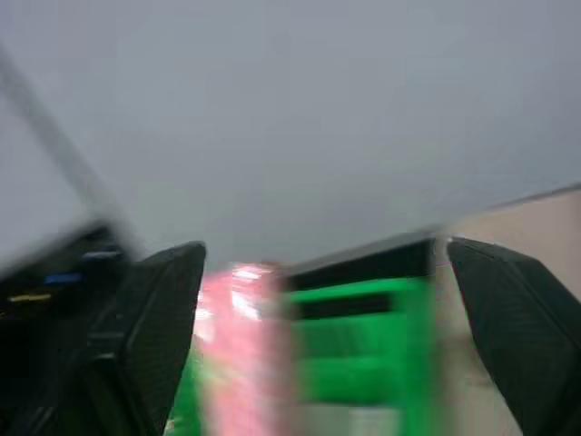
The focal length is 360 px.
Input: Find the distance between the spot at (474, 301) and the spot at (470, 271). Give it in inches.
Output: 0.3 in
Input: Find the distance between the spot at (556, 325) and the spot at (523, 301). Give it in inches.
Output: 0.3 in
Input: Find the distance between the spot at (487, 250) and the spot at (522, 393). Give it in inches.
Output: 1.2 in
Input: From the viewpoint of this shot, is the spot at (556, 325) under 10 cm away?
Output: Yes
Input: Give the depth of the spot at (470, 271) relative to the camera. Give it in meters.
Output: 0.091 m
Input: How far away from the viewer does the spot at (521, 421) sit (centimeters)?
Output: 7.4 cm
